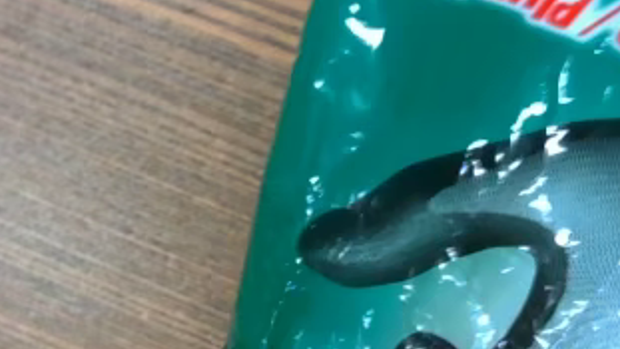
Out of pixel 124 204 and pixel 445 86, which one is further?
pixel 124 204

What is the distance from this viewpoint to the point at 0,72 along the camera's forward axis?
13.5 cm

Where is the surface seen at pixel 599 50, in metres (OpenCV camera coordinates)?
(0.046, -0.019, 0.101)

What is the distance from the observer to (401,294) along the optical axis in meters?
0.118

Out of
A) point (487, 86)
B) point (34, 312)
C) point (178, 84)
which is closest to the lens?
point (487, 86)

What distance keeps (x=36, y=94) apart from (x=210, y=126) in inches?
1.48

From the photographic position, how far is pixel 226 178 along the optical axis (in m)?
0.131

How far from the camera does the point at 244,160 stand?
0.129 meters

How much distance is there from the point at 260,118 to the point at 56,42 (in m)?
0.043

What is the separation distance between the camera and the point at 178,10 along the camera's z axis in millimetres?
123

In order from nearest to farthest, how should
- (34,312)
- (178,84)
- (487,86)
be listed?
1. (487,86)
2. (178,84)
3. (34,312)

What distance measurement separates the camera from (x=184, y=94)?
0.128 m

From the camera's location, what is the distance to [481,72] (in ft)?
0.345

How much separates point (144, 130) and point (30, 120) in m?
0.025

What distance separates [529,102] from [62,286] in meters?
0.108

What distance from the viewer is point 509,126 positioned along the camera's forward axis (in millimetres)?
107

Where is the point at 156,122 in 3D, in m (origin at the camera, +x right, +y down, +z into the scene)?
(-0.030, -0.010, 0.131)

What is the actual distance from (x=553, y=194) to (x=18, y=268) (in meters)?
0.117

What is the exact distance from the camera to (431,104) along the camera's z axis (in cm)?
10.8

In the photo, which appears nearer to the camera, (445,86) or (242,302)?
(445,86)

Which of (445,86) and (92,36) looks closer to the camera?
(445,86)

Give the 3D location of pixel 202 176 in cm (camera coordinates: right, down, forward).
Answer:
(-2.2, 0.1, 13.2)

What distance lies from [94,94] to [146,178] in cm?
2.0
